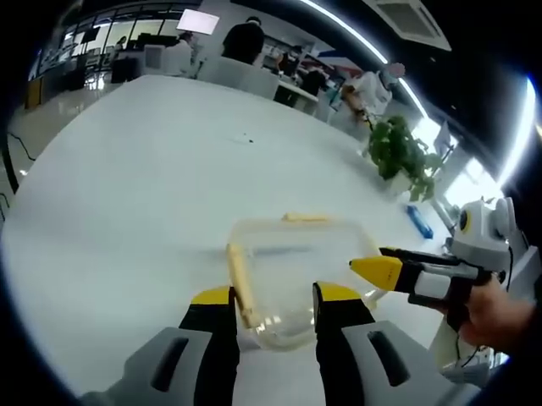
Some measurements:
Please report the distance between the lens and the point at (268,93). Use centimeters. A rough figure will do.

The depth is 87 centimeters.

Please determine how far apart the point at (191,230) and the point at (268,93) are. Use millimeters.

About 931 millimeters.

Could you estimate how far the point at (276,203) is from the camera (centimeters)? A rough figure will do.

It's about 29 centimeters away.

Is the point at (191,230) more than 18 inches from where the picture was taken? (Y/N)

N

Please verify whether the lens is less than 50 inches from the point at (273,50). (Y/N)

N

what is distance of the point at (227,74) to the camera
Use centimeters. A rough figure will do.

Close to 72 centimeters.

